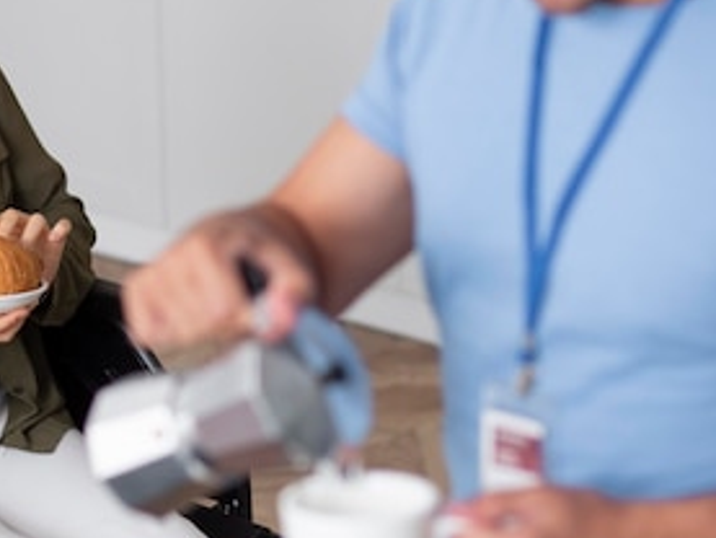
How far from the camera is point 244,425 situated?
143 cm

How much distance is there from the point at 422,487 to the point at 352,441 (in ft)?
0.16

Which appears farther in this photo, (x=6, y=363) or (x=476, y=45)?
(x=6, y=363)

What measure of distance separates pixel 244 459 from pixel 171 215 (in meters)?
3.09

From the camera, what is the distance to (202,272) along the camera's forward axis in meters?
1.51

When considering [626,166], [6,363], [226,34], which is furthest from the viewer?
[226,34]

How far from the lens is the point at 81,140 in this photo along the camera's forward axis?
15.1ft

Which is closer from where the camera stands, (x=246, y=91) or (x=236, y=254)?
(x=236, y=254)

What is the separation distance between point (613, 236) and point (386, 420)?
2576 millimetres

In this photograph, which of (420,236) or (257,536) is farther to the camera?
(257,536)

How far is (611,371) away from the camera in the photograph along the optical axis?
59.5 inches

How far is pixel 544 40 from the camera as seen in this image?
152 cm

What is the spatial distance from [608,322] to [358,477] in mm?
170

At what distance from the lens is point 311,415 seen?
56.7 inches

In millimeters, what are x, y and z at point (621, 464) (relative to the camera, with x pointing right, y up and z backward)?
(155, -115, -1524)

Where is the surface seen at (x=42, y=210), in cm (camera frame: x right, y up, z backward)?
(-33, 6, -273)

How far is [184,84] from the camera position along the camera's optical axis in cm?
441

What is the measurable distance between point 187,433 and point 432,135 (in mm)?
252

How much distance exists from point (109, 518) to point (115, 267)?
79.7 inches

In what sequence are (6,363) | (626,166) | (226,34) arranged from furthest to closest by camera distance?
1. (226,34)
2. (6,363)
3. (626,166)

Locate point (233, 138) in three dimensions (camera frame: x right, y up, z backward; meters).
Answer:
(-0.21, 0.22, -4.38)

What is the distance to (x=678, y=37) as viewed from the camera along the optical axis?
1.46m

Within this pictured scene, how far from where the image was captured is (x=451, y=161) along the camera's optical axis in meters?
1.57
